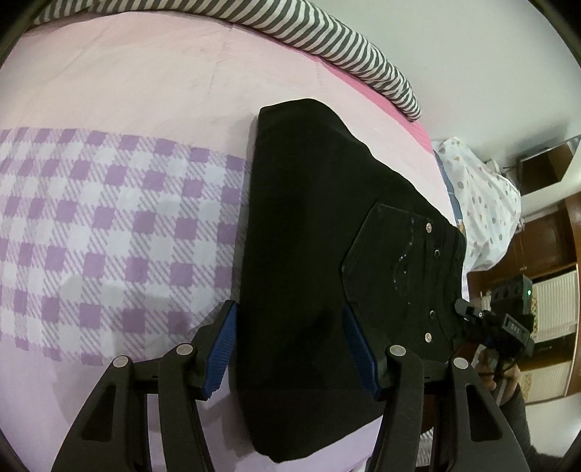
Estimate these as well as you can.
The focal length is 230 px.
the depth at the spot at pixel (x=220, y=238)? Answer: 12.8 centimeters
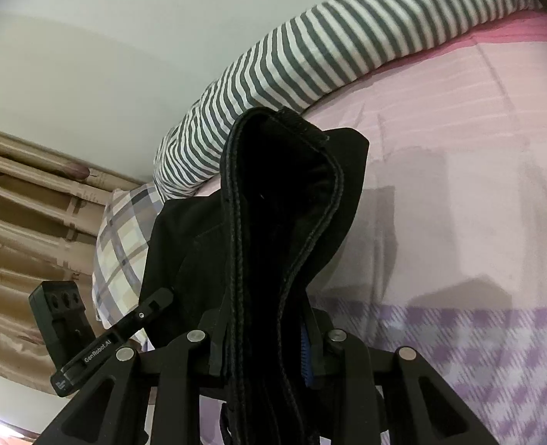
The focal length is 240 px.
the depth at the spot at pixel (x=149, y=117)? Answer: 54.2 centimeters
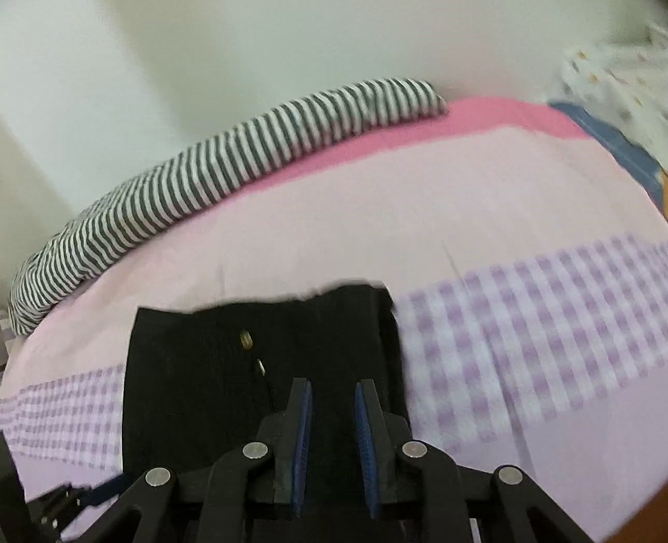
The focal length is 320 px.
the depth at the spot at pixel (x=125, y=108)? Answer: 44.3 centimeters
